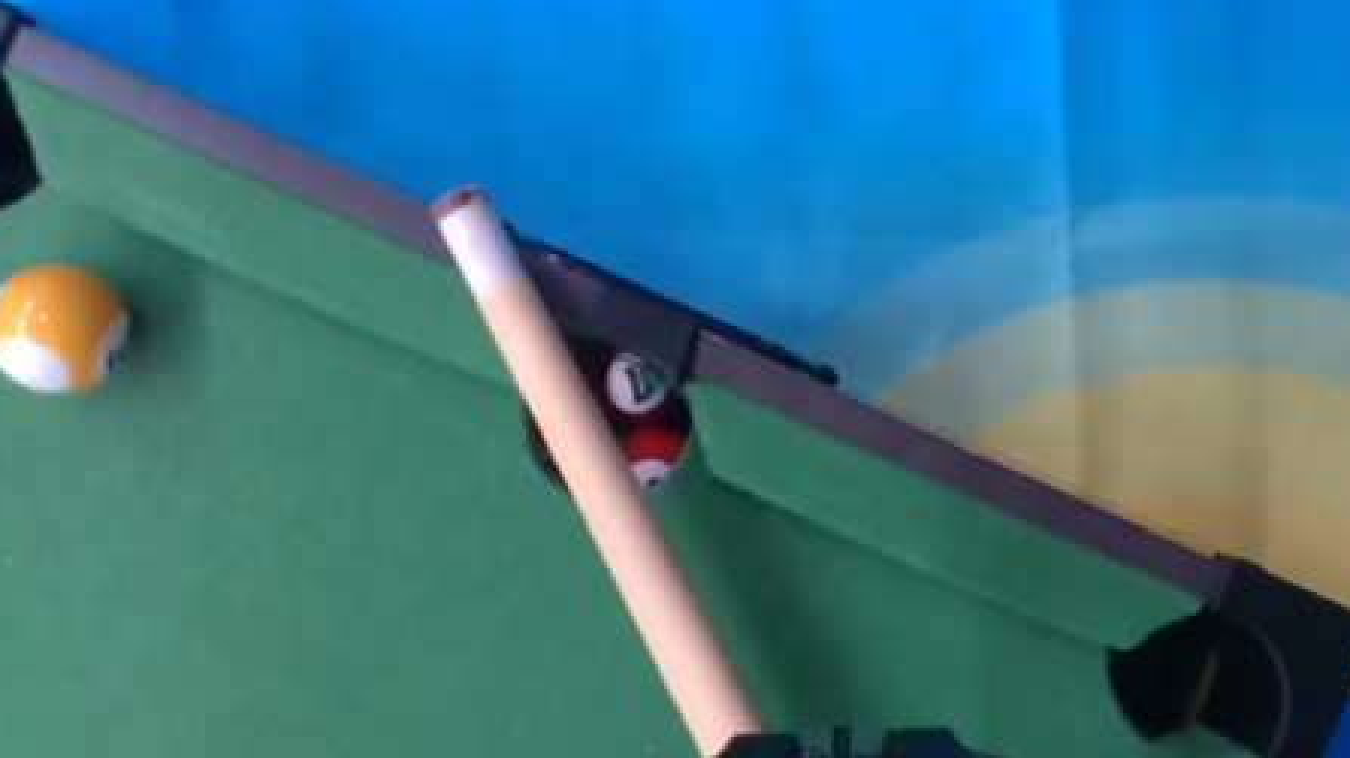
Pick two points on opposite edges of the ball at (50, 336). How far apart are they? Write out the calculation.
True size: about 2.4 cm
Edge pixels: (27, 384), (84, 270)
Apparent size = sqrt((84 - 27)^2 + (384 - 270)^2) = 127 px
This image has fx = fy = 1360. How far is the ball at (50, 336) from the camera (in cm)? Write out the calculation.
Distance = focal length * true size / apparent size = 1360 * 2.4 / 127 = 25.7 cm
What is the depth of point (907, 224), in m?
0.360
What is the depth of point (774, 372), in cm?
29.1
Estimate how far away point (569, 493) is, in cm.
30.1
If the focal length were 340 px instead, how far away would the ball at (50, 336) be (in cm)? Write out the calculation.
Distance = focal length * true size / apparent size = 340 * 2.4 / 127 = 6.4 cm
